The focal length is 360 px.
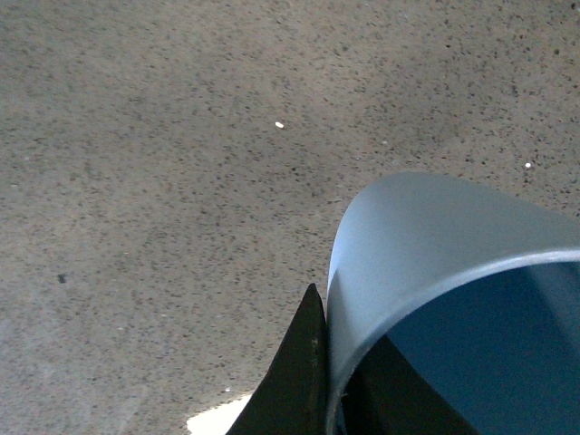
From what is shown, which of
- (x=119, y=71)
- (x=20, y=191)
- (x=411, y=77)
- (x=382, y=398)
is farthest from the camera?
(x=20, y=191)

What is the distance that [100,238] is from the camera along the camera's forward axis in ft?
0.882

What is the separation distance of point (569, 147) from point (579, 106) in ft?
0.080

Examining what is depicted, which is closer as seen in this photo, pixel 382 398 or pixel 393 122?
pixel 382 398

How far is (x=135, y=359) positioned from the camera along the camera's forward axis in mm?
277

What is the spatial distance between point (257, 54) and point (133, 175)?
0.398ft

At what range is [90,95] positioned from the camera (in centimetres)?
25.7

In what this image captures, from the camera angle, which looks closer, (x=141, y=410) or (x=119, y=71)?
(x=119, y=71)

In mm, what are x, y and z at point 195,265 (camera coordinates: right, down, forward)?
(-68, 31, 262)

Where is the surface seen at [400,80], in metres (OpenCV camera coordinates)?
(0.071, -0.091, 0.230)

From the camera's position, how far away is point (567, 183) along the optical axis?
224 millimetres

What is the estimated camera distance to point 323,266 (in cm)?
25.1

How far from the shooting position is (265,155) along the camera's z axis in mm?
246

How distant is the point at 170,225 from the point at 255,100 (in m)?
0.106

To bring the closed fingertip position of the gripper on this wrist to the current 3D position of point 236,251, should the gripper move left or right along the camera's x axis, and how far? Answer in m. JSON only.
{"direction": "left", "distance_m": 0.046}

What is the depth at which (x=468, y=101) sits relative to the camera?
22.6 cm

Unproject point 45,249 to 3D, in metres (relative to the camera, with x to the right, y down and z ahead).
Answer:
(-0.187, 0.021, 0.275)

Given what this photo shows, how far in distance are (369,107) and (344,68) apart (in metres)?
0.030

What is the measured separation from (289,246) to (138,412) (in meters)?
0.181

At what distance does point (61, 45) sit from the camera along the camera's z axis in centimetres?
25.5

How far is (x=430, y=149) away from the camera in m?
0.232

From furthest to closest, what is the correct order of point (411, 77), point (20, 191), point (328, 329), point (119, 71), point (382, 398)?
point (20, 191), point (119, 71), point (411, 77), point (328, 329), point (382, 398)

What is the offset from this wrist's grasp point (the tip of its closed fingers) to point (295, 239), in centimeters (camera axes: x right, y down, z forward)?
(-0.5, -1.0, 14.9)

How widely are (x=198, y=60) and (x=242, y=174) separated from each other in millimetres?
83

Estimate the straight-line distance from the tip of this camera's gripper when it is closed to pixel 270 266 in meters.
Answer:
0.155

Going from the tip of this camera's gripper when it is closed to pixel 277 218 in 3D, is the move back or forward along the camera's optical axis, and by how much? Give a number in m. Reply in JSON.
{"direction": "forward", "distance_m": 0.149}

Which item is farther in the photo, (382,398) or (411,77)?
(411,77)
